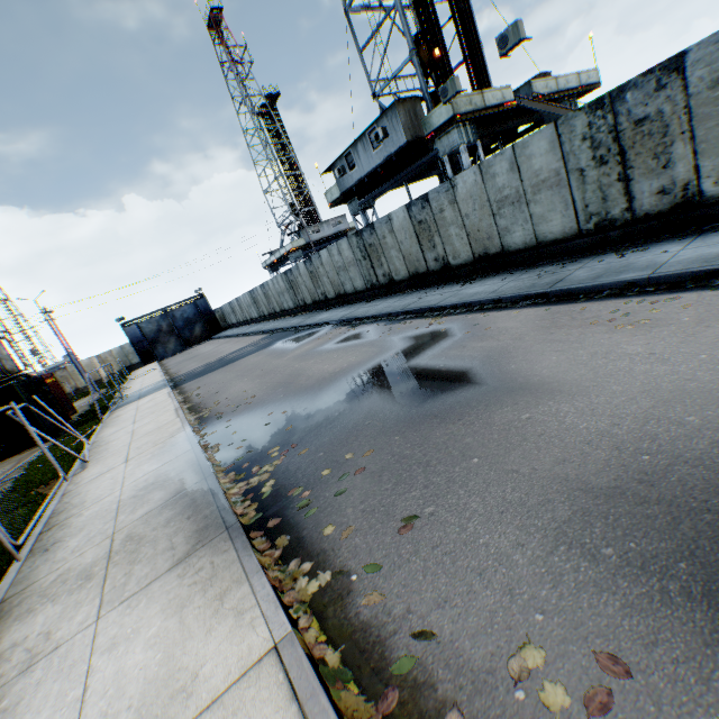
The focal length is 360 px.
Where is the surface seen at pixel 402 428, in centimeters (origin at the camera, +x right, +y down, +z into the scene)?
(62, 99, 513)

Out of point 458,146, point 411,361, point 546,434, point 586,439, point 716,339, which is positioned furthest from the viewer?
point 458,146

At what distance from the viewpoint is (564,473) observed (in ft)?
10.5

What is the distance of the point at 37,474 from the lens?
1061 centimetres

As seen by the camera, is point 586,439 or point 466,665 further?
point 586,439

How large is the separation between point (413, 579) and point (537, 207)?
10714 mm

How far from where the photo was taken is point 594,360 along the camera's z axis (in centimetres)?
483

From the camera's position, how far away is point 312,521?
3961mm

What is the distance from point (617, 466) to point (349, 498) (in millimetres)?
2611

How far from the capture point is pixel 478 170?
11.2 metres

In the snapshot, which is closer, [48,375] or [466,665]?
[466,665]

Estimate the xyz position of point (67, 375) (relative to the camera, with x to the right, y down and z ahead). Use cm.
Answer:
(-3340, 187, 4119)

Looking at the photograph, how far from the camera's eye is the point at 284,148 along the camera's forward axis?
50.4 m

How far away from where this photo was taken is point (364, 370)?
8.47m

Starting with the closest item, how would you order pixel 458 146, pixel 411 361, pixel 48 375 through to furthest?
pixel 411 361, pixel 458 146, pixel 48 375

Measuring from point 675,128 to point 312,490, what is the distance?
998 cm

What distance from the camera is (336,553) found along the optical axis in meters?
3.39

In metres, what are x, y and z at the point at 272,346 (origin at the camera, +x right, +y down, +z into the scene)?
(-4.49, -0.67, 18.53)

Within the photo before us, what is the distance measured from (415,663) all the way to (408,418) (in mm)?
3279

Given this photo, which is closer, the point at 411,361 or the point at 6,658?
the point at 6,658

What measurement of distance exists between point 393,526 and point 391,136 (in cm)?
1917

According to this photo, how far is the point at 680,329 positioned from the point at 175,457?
28.2ft

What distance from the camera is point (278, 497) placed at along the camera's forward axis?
472cm
